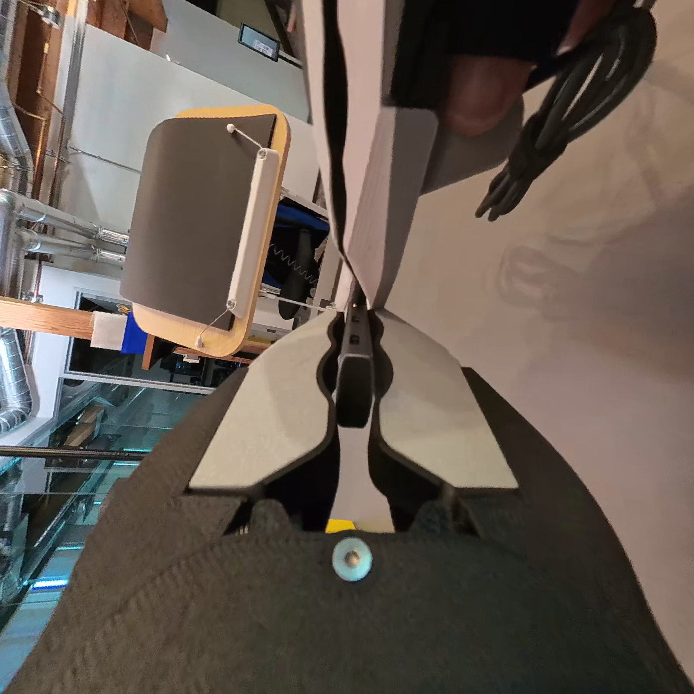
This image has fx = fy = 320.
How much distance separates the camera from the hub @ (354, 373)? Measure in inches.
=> approx. 3.3 in
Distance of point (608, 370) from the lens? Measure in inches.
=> approx. 6.2 in
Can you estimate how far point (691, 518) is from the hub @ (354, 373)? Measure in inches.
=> approx. 5.9 in
